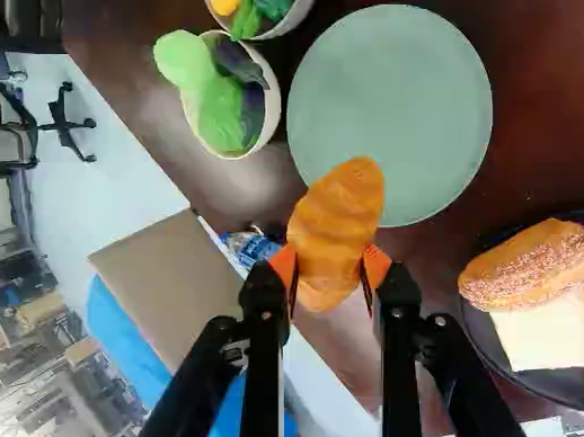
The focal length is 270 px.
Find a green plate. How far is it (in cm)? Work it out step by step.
Pixel: (391, 88)
Endpoints: (304, 60), (481, 161)
Apparent size = √((481 - 304)² + (161 - 60)²) = 204 px
Real size ≈ 24.6 cm
Depth = focal length × real size / apparent size = 270 × 24.6 / 204 = 32.6 cm
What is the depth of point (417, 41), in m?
0.289
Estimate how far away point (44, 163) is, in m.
2.797
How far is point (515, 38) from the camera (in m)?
0.259
